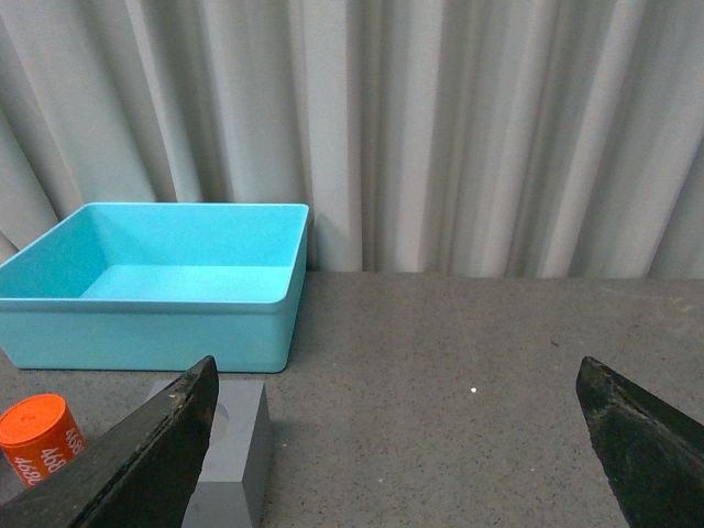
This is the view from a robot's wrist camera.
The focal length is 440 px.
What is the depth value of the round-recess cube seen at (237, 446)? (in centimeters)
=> About 29.9 cm.
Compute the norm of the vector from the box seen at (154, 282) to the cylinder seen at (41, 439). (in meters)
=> About 0.334 m.
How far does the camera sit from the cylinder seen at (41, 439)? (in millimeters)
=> About 306 mm.
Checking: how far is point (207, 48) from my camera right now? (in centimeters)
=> About 53.0 cm.
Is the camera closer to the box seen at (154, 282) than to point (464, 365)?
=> No.
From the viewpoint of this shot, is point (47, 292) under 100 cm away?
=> Yes.
